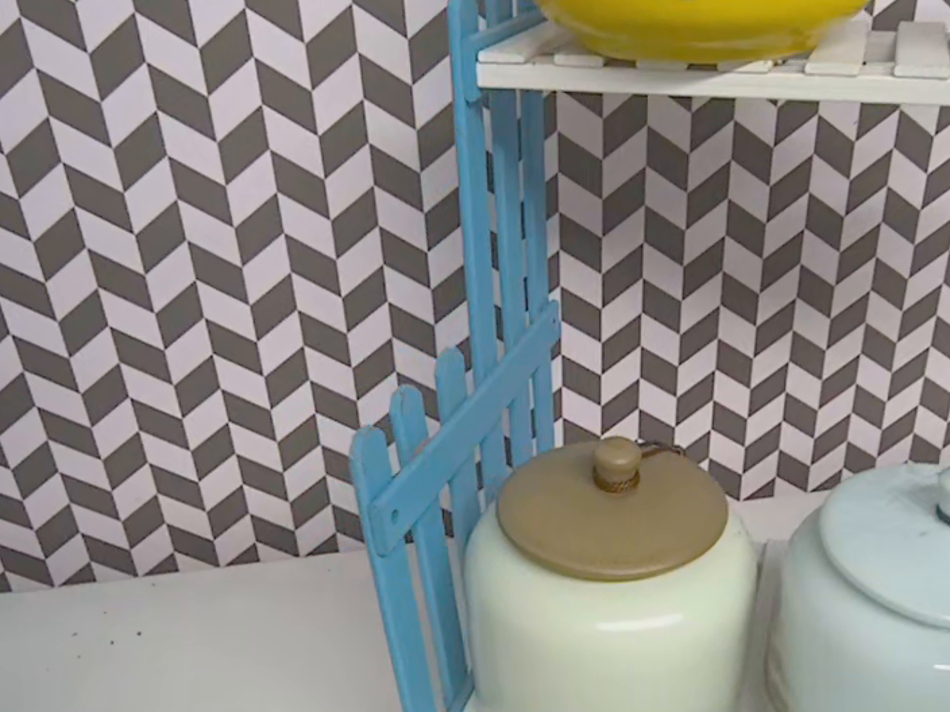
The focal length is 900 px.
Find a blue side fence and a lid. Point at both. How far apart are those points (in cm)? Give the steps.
Blue side fence: pixel (431, 475), depth ~ 37.6 cm
Lid: pixel (610, 509), depth ~ 38.8 cm
Gap in the image plane ~ 7.7 cm
Depth gap = 38.8 - 37.6 = 1.2 cm
Distance = sqrt(gap in the image plane**2 + depth gap**2) = sqrt(7.7**2 + 1.2**2) = 7.8 cm
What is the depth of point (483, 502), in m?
0.436
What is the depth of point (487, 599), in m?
0.375
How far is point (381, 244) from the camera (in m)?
0.515
